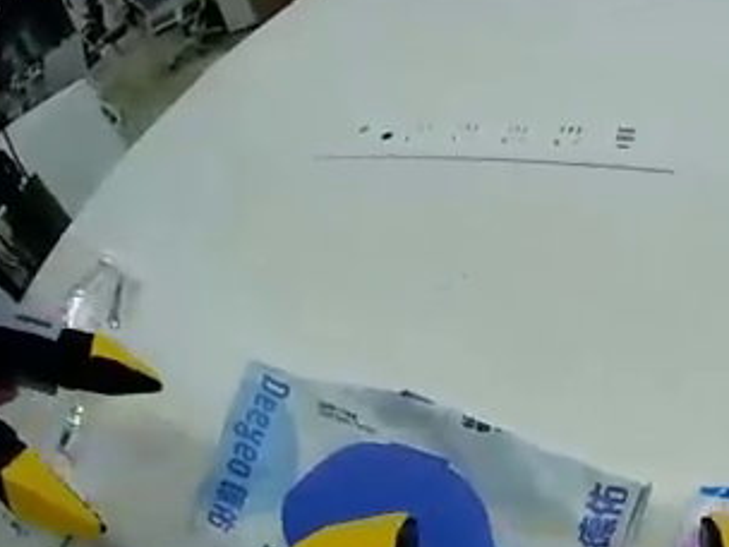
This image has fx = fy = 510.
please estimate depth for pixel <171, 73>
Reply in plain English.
Maybe 399.5 cm.

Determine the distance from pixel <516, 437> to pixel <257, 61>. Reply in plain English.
It comes to 70.9 cm.

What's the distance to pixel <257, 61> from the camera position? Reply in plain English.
Depth: 73.7 cm.

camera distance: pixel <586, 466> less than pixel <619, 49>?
Yes.

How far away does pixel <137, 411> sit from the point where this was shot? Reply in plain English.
Looks like 34.5 cm.

